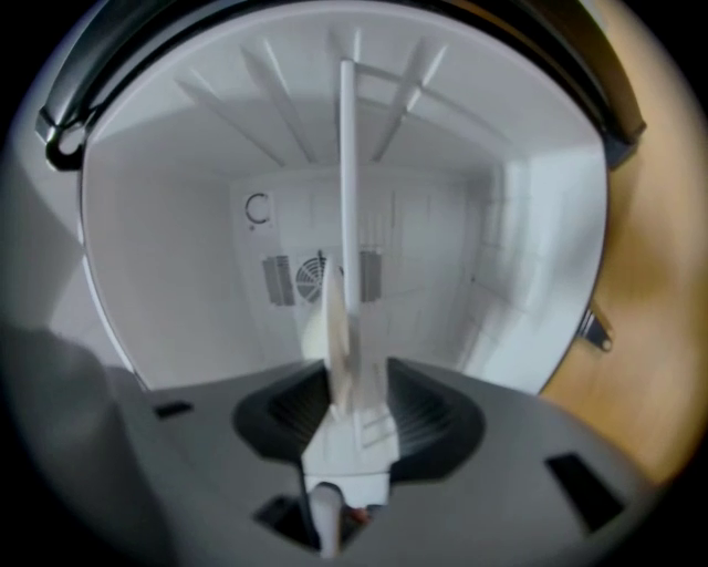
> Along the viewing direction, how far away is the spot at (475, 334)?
23.2 cm
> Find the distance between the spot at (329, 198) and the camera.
22.4 cm
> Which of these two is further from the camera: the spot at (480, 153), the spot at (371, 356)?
the spot at (371, 356)
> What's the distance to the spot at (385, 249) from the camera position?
24.9 cm
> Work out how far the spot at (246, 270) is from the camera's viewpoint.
25.1 cm
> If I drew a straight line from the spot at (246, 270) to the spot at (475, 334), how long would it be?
39.4 cm
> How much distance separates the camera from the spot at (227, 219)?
20.7 cm
